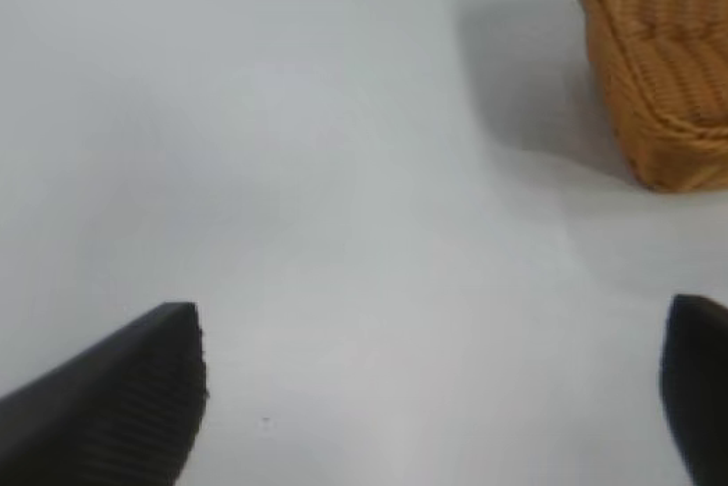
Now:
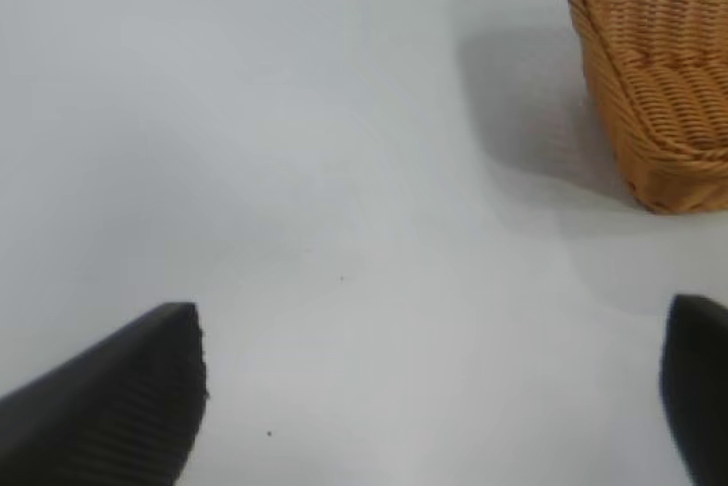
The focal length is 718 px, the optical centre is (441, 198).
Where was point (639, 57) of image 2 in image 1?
[643, 29]
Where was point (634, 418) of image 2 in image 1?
[632, 402]
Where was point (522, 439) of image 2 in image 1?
[520, 423]
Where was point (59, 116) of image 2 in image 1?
[45, 90]
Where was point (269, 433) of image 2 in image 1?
[264, 418]
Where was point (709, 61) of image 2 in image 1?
[714, 34]
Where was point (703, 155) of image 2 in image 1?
[707, 133]
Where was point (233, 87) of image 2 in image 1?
[224, 60]
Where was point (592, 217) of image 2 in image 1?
[592, 196]
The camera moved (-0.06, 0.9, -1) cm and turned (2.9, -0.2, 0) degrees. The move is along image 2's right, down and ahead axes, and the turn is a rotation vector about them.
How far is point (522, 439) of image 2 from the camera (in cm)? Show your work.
Same point in image 1: (520, 423)
Lens distortion: small
With the camera's turn undone = (520, 423) rotated by (-2.9, 0.2, 0) degrees = (524, 464)
Shift in y = 464 - 439 = 25 px
Pixels from centre = 464 - 198 = 266 px
Depth = (focal length * move down - pixels from centre * move ahead) / shift = (718 * 0.9 - 266 * (-1)) / 25 = (646.2 - (-266)) / 25 = 912.2 / 25 = 36.5 cm
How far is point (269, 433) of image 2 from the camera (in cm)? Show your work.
Same point in image 1: (264, 418)
Lens distortion: small
With the camera's turn undone = (264, 418) rotated by (-2.9, 0.2, 0) degrees = (264, 458)
Shift in y = 458 - 433 = 25 px
Pixels from centre = 458 - 198 = 260 px
Depth = (focal length * move down - pixels from centre * move ahead) / shift = (718 * 0.9 - 260 * (-1)) / 25 = (646.2 - (-260)) / 25 = 906.2 / 25 = 36.2 cm
